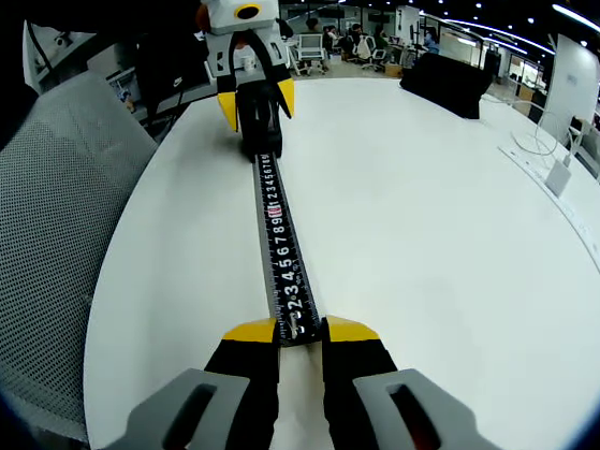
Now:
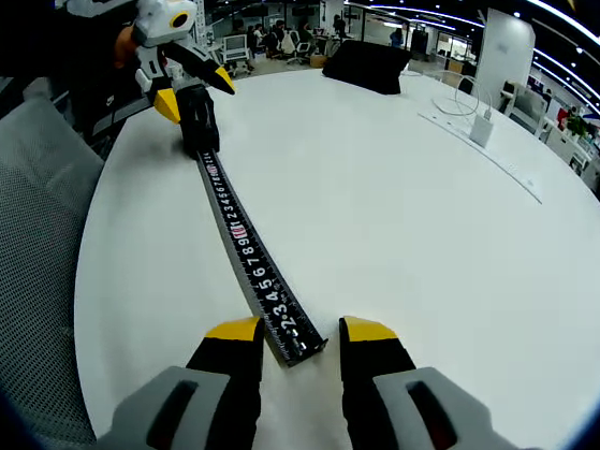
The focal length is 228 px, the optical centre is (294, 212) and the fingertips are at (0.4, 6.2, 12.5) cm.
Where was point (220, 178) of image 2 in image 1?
[274, 184]
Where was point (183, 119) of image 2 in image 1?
[242, 118]
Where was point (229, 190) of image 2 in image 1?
[280, 196]
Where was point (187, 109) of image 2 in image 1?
[249, 106]
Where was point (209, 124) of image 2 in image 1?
[272, 125]
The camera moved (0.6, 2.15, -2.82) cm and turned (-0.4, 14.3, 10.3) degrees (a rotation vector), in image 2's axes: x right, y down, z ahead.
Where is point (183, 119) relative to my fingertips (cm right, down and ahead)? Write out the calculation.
In image 1: (242, 118)
Lens distortion: too large to triangulate
Estimated depth ≈ 23.8 cm
Right of the camera ≈ -13.5 cm
Down from the camera ≈ -11.3 cm
Offset = (right, down, depth) - fingertips = (-13.5, -11.3, 23.8) - (0.4, 6.2, 12.5) = (-13.9, -17.5, 11.3) cm
Between the fingers? no
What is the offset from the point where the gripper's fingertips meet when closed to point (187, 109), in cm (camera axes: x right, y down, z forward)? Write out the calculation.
In image 1: (249, 106)
Lens distortion: too large to triangulate
Estimated depth ≈ 23.0 cm
Right of the camera ≈ -12.7 cm
Down from the camera ≈ -12.3 cm
Offset = (right, down, depth) - fingertips = (-12.7, -12.3, 23.0) - (0.4, 6.2, 12.5) = (-13.1, -18.5, 10.5) cm
Between the fingers? no
